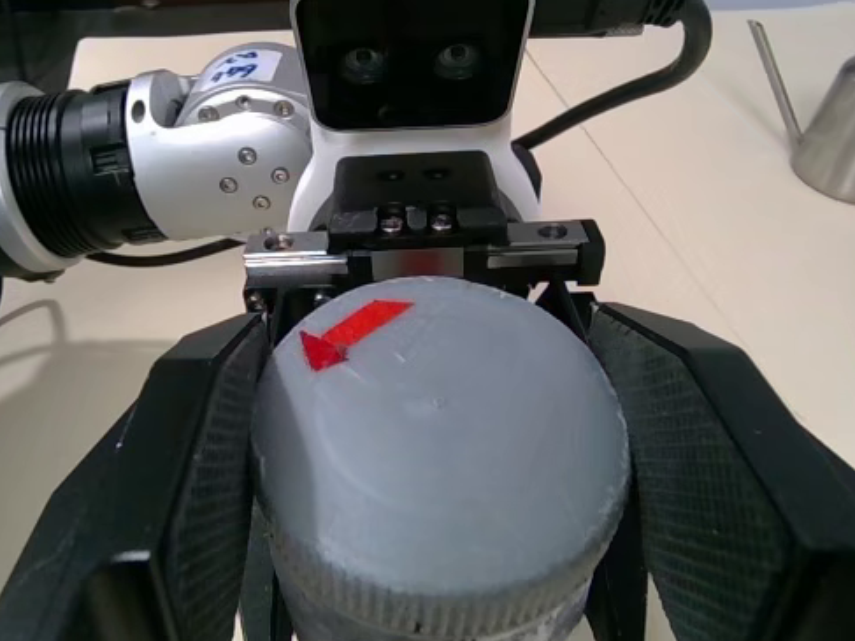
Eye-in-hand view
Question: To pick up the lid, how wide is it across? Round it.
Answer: roughly 4 cm

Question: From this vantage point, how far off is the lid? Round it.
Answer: It's about 8 cm away.

